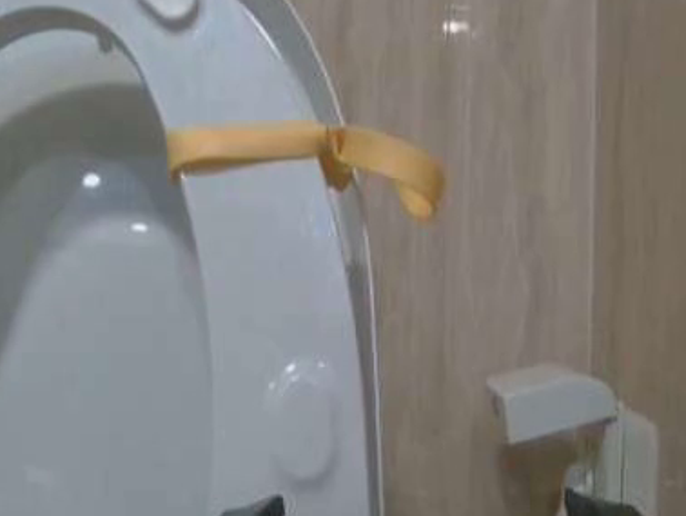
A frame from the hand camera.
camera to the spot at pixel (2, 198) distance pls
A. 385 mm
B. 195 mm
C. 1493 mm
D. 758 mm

A

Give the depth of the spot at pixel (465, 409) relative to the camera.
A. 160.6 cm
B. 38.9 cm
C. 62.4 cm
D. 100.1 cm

C

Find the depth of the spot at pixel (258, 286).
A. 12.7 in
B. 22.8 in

A

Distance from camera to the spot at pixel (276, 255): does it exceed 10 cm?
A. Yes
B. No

A

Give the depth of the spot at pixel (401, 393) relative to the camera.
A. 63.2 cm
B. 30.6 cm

A

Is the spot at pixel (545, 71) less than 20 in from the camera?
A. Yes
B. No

B

